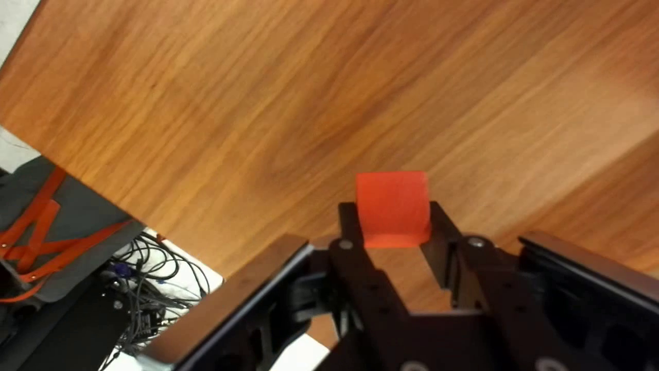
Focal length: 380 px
farther item, point (308, 211) vs point (57, 329) ... Point (57, 329).
point (450, 242) distance from viewpoint ... 13.3 centimetres.
which farther point (52, 279) vs point (170, 204) ... Point (52, 279).
Euclidean distance point (57, 329) to point (450, 242) ... 123.6 centimetres.
point (633, 48) camera range ... 17.8 centimetres.
Euclidean point (170, 204)–point (388, 110) ... 13.4 centimetres.
